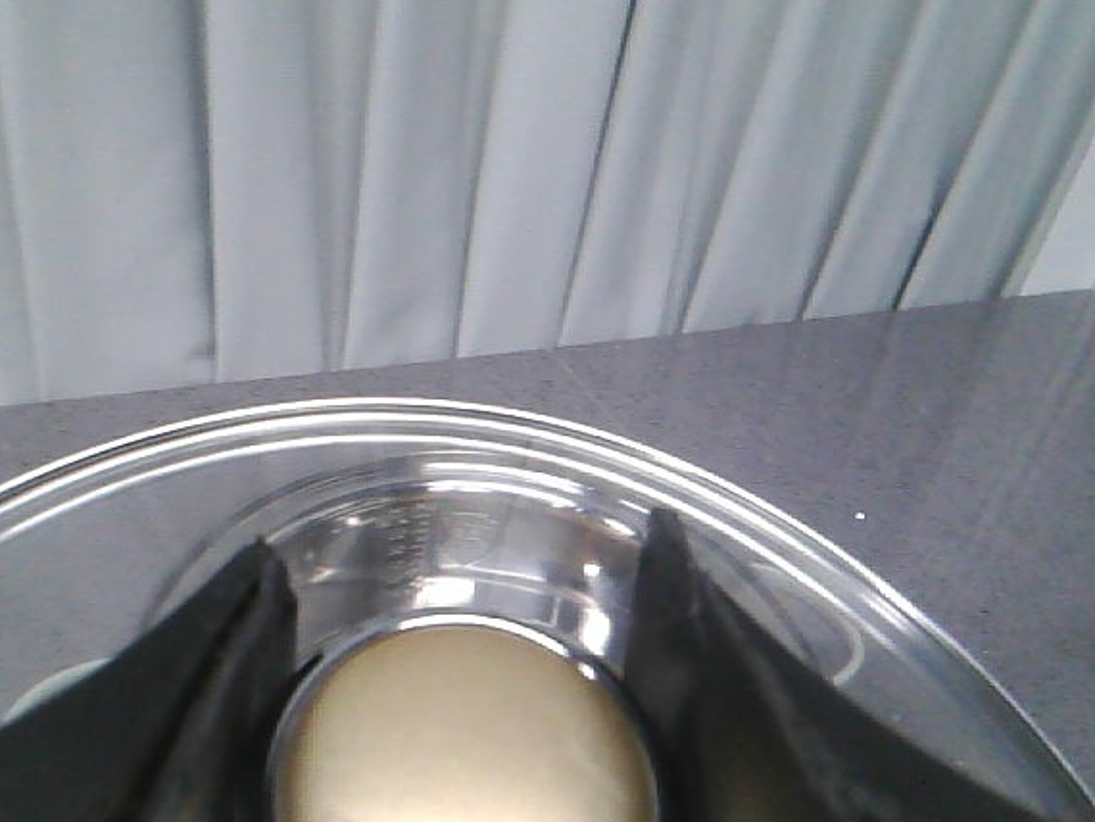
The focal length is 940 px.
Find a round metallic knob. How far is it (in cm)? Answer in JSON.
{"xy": [456, 748], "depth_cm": 9.7}
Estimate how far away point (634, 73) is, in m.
0.682
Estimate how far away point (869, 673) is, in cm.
16.8
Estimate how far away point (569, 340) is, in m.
0.808
